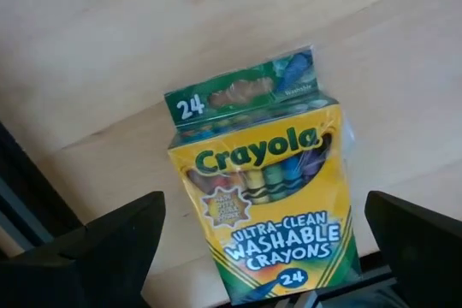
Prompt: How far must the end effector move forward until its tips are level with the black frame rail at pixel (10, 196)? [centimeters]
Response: Around 2.9 cm

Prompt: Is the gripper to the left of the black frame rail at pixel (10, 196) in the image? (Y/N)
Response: N

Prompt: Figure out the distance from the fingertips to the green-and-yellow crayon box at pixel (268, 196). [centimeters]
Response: Around 1.9 cm

